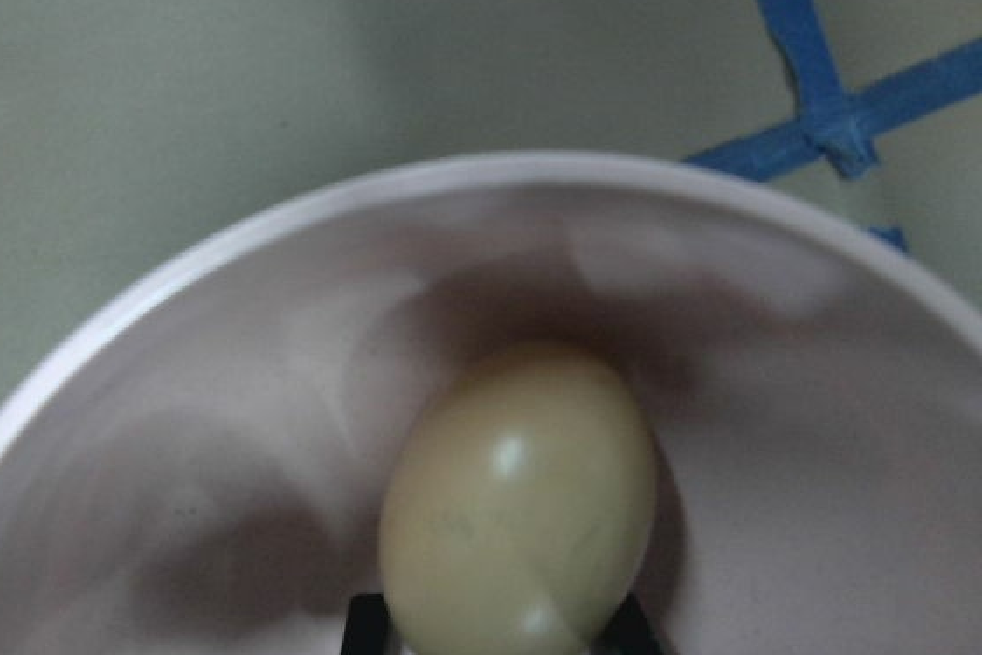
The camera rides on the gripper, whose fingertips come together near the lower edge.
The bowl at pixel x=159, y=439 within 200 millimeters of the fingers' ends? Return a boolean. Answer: true
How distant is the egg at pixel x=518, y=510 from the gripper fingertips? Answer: around 4.0 centimeters
